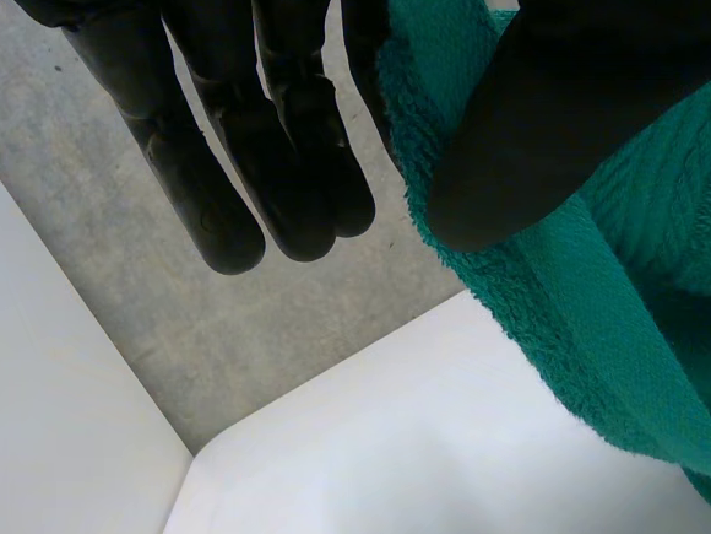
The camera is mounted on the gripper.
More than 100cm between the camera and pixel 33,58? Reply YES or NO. NO.
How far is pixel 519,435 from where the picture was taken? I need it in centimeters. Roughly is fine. 33cm.
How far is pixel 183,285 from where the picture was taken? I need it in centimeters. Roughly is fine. 60cm.
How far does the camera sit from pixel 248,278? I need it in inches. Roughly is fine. 24in.
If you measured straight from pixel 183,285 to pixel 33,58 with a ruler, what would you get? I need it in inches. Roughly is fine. 12in.
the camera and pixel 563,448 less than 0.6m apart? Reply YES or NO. YES.
